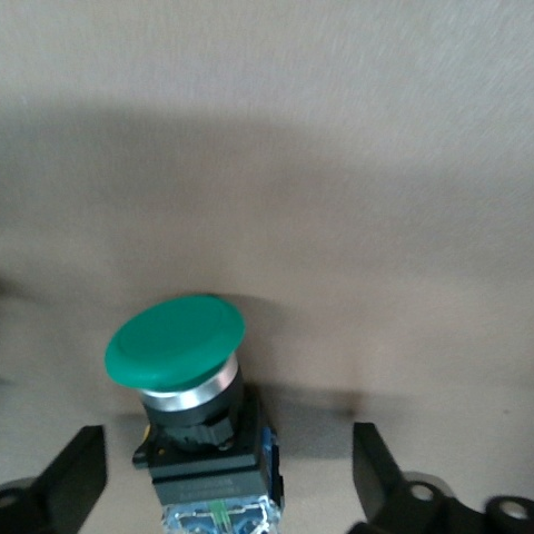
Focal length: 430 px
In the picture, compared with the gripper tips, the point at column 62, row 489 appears lower.
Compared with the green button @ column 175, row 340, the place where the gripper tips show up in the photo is lower.
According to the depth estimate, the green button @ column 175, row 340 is 11.5 centimeters from the camera.
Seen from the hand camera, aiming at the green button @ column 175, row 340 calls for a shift up.
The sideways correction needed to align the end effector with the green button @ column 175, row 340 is 1.2 centimeters left.
